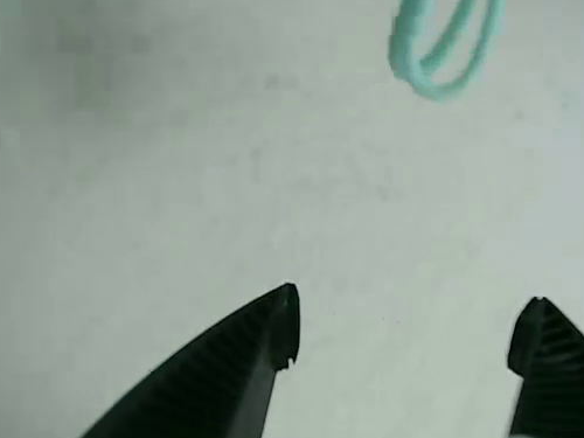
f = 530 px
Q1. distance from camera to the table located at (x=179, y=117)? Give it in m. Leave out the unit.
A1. 0.272

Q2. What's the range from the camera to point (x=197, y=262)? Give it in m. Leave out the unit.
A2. 0.271

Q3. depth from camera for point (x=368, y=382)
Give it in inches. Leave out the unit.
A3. 11.6

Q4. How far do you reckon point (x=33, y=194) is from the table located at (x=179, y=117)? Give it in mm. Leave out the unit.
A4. 76

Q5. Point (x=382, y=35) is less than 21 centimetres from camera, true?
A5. No.

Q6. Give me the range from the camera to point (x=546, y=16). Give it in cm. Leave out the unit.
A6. 33.3

